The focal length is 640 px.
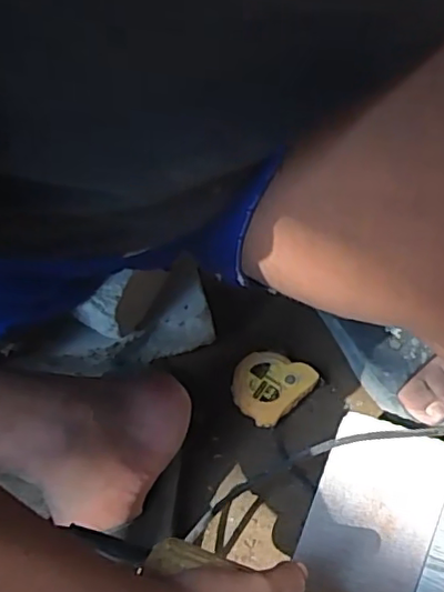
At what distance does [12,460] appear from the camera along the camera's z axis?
48.2 centimetres

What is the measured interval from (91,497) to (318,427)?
0.240 metres

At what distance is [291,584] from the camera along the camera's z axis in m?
0.377

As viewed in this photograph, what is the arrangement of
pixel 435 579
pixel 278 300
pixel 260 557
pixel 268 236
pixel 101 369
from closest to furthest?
1. pixel 268 236
2. pixel 435 579
3. pixel 260 557
4. pixel 101 369
5. pixel 278 300

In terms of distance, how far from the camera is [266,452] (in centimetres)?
60.7

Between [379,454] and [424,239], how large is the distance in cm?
30.7

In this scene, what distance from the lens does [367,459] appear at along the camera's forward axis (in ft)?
1.734

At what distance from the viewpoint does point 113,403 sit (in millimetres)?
510

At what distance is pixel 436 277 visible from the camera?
27.0 centimetres

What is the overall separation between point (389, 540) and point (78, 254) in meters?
0.326

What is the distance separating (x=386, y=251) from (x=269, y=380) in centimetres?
33.6

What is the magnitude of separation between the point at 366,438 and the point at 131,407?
201 mm

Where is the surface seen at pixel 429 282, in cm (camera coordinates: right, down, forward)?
(8.9, -0.5, 27.5)

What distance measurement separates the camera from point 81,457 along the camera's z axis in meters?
0.478

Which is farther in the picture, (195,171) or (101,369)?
(101,369)

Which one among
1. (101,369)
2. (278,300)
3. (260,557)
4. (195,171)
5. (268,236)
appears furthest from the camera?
(278,300)

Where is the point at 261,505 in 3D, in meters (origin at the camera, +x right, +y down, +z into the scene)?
(0.037, 0.198, 0.586)

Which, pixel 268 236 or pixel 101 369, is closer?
pixel 268 236

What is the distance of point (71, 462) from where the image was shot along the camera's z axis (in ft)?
1.552

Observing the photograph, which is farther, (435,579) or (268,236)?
(435,579)

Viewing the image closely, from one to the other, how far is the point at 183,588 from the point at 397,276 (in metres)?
0.206

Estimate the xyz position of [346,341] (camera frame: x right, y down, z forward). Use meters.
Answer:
(0.121, 0.045, 0.618)

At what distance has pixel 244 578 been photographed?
362 millimetres
